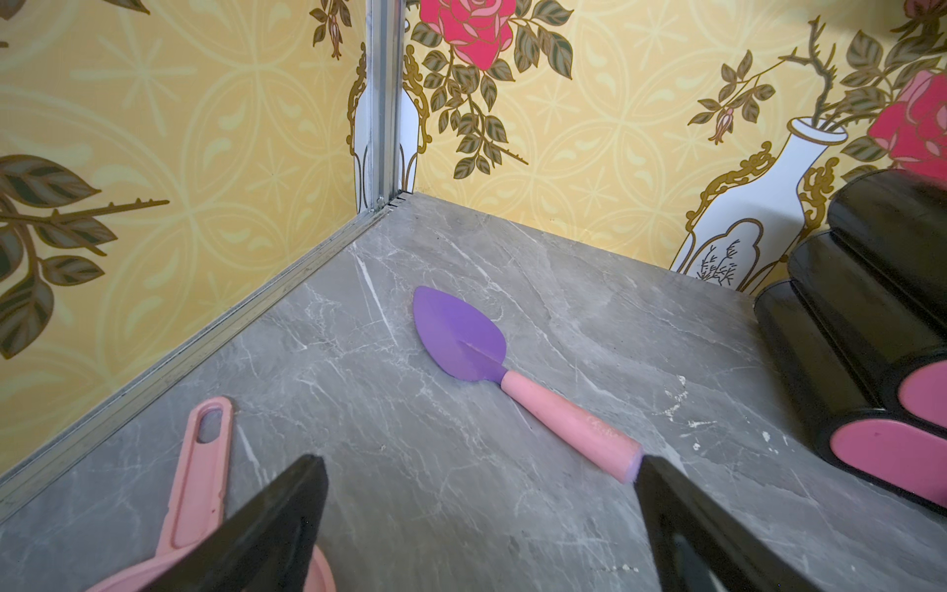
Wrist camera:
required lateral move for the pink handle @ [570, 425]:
Right.
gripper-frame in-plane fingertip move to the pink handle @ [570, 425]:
Right 6.4 cm, down 8.9 cm.
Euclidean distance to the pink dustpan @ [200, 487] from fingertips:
17.5 cm.
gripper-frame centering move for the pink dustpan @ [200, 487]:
Left 14.7 cm, down 8.1 cm.
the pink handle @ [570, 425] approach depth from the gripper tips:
9.5 cm.
